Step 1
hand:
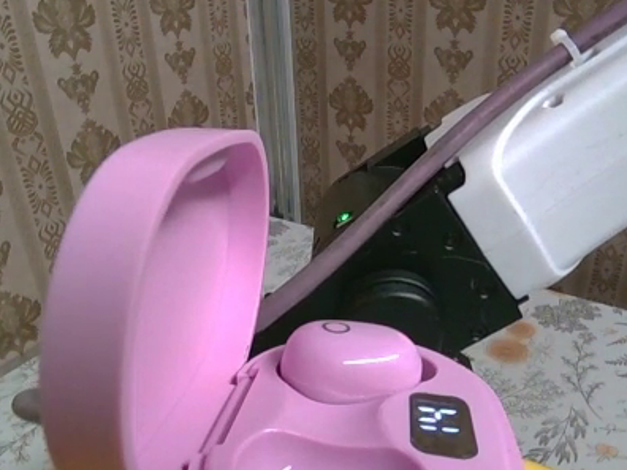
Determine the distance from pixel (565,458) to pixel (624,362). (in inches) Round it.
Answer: 6 inches
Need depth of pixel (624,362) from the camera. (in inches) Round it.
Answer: 22 inches
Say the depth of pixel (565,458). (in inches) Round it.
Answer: 18 inches
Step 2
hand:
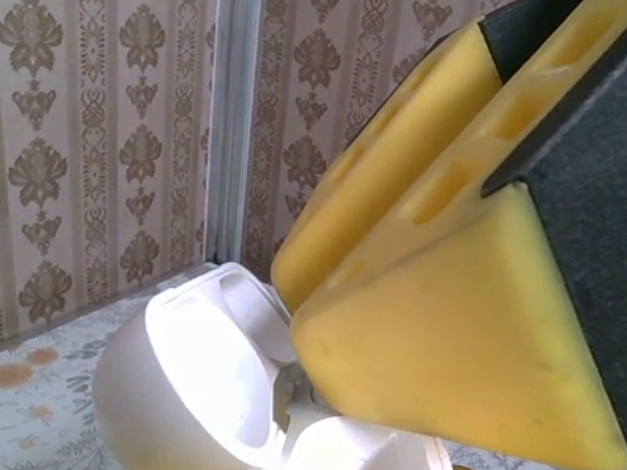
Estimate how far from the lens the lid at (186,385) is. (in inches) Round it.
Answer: 2 inches
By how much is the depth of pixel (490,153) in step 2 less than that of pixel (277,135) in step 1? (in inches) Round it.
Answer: 33 inches
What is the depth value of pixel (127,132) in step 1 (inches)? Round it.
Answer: 28 inches
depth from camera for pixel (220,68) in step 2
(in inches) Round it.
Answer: 33 inches
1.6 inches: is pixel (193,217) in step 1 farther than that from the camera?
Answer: yep
